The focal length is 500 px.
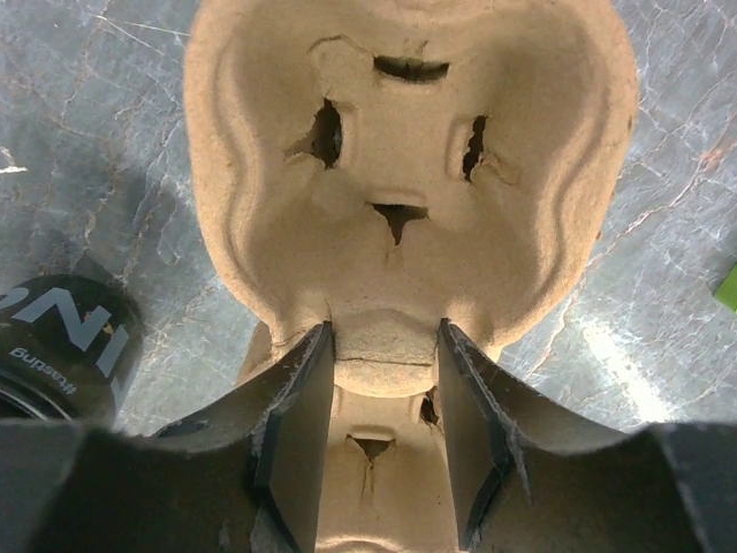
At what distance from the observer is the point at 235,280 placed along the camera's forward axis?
0.144 metres

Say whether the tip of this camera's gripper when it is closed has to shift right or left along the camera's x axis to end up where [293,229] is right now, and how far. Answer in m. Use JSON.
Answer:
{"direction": "left", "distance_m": 0.029}

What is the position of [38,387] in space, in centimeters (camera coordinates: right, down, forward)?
(-10.6, 3.6, 16.4)

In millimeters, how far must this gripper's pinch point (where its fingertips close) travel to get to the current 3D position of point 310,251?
36

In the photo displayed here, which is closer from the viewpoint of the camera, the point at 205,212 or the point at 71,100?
the point at 205,212

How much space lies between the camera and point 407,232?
0.557ft

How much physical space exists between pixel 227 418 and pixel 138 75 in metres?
0.180

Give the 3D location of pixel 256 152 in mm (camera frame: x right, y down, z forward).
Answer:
(-28, -32, 128)

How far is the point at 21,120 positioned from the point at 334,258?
15.7 centimetres

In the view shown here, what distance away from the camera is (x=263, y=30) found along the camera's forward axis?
0.121 m

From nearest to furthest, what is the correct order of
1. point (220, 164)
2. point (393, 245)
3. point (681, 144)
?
point (220, 164)
point (393, 245)
point (681, 144)

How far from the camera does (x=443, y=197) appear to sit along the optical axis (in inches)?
6.66

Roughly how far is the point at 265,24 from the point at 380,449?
173 millimetres

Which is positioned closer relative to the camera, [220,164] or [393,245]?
[220,164]

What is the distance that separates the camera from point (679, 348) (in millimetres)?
272

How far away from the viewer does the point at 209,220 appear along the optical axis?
13.6 cm

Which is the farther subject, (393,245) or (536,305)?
(393,245)

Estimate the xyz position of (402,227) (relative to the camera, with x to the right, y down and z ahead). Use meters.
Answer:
(0.012, -0.017, 0.173)

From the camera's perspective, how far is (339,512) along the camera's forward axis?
204 millimetres

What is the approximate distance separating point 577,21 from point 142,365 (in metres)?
0.254

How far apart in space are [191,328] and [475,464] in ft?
0.678

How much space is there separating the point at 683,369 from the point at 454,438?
23.5cm

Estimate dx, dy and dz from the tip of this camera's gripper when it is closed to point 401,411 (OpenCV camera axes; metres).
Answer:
(0.009, 0.041, 0.065)

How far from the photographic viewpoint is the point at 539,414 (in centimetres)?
7.9

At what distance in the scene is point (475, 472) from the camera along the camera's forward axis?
0.084 metres

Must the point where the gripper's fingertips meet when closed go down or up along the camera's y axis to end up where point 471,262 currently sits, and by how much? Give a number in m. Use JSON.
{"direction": "up", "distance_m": 0.022}

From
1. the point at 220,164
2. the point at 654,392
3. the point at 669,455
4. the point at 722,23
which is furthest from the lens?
the point at 654,392
